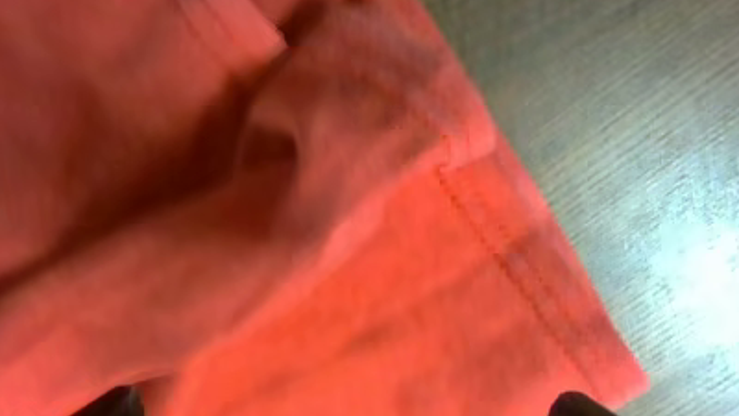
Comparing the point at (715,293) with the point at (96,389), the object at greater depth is the point at (715,293).
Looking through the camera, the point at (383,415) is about 17.3 cm away.
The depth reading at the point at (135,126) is 14.7 cm.
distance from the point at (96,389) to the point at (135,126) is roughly 6.9 cm
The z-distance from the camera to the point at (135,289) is 14.9 cm.
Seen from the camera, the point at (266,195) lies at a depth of 14.4 cm.
